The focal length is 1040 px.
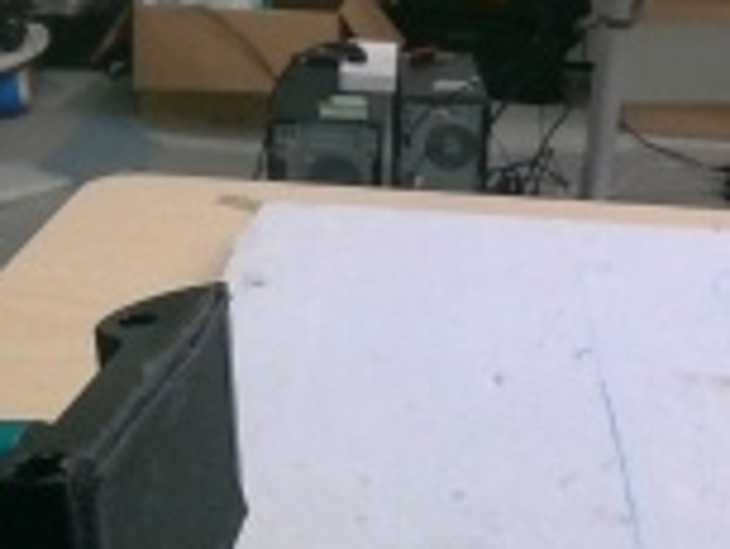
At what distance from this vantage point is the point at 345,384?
0.323 m

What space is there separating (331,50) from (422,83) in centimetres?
16.3

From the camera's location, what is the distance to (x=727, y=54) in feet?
6.212

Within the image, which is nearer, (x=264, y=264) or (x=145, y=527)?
(x=145, y=527)

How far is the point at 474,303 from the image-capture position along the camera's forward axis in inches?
14.73

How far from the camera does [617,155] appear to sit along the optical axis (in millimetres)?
2566

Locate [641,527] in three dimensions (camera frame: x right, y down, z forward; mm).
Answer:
(72, 65, 260)

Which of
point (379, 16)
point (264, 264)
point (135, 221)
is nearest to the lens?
point (264, 264)

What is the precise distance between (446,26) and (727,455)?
2.542 m

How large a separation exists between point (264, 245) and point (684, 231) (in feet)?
0.575

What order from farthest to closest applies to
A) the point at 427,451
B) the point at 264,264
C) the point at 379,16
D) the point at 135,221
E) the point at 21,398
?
1. the point at 379,16
2. the point at 135,221
3. the point at 264,264
4. the point at 21,398
5. the point at 427,451

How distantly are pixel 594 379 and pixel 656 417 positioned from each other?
0.027 meters

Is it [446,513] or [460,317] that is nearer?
[446,513]

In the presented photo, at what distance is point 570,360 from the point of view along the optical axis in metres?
0.337

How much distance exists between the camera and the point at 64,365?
14.40 inches

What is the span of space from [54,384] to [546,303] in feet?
0.566

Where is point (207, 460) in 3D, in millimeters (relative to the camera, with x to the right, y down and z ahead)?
(-14, 17, 97)

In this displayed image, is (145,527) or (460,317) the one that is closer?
(145,527)

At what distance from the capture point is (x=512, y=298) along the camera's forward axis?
1.237 ft

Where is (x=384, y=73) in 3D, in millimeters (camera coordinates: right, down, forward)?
(35, -317, 1663)

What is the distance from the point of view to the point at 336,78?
1.677 meters

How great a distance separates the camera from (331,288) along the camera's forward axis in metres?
0.383

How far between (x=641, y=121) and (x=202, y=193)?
2350 mm
